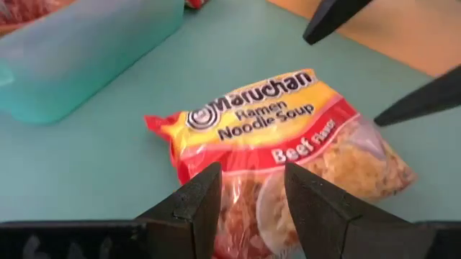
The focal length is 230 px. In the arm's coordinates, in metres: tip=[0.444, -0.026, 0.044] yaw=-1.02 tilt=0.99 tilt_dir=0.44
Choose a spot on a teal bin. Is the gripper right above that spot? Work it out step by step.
Teal bin: at (68, 53)
Going straight down, the gripper lands at: (248, 182)
Gap right in the picture ≈ -0.109 m
Gap up in the picture ≈ 0.069 m
Picture right, in the arm's axes = (cos(yaw), sin(yaw)) = (cos(-1.02), sin(-1.02)) = (0.523, -0.852)
Picture up, in the arm's axes = (-sin(yaw), cos(yaw)) = (0.852, 0.523)
Move = gap right * picture right + gap up * picture up = -0.109 * (0.523, -0.852) + 0.069 * (0.852, 0.523) = (0.002, 0.129) m
Target = tip + move = (0.444, -0.026) + (0.002, 0.129) = (0.446, 0.103) m
Length of the move = sqrt(0.002^2 + 0.129^2) = 0.129 m
Lined up (within 0.02 m)? 0.129 >= 0.02, so no
